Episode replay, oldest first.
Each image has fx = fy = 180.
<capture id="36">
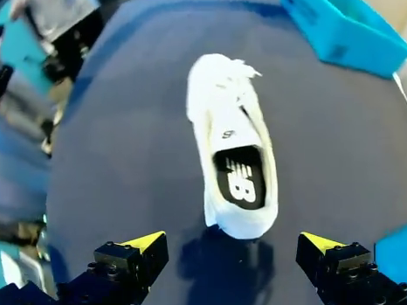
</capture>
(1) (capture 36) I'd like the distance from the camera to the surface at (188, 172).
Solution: 272 mm
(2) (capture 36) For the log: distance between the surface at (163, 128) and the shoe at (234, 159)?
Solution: 138 mm
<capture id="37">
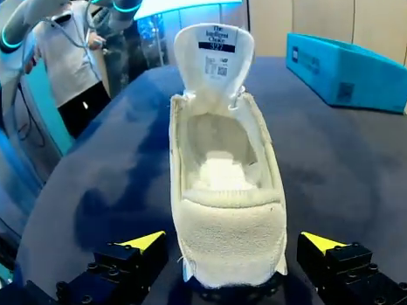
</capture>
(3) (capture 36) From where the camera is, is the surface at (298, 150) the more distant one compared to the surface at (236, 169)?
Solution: yes
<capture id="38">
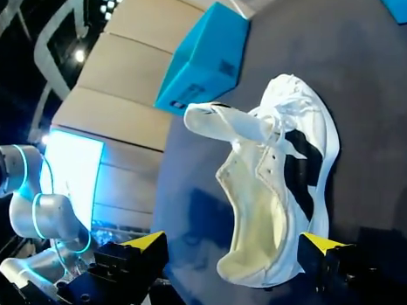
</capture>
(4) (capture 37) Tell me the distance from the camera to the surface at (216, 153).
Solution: 222 mm
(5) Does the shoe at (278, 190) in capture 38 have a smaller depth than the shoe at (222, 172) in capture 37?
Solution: yes
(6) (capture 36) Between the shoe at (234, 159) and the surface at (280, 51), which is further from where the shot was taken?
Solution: the surface at (280, 51)
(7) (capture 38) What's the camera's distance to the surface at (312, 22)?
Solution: 264 mm
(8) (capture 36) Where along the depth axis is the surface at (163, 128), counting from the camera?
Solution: 305 mm
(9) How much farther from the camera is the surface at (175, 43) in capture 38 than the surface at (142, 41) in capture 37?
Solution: 481 mm
